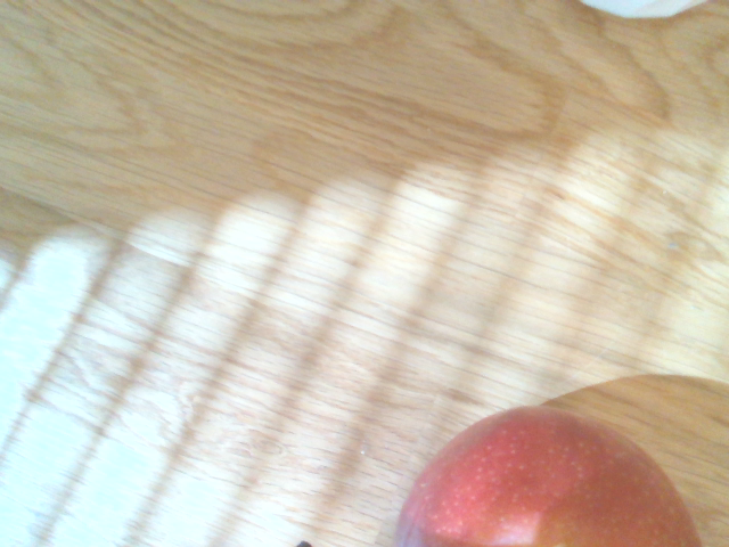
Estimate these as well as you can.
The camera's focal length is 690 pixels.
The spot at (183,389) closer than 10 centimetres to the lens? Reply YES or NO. NO
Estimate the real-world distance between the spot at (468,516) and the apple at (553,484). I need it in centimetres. around 1.8 centimetres
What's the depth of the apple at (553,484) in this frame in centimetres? around 13.9 centimetres
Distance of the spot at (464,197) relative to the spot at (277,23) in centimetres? around 7.8 centimetres
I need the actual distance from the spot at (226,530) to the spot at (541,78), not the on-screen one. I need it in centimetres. around 15.9 centimetres
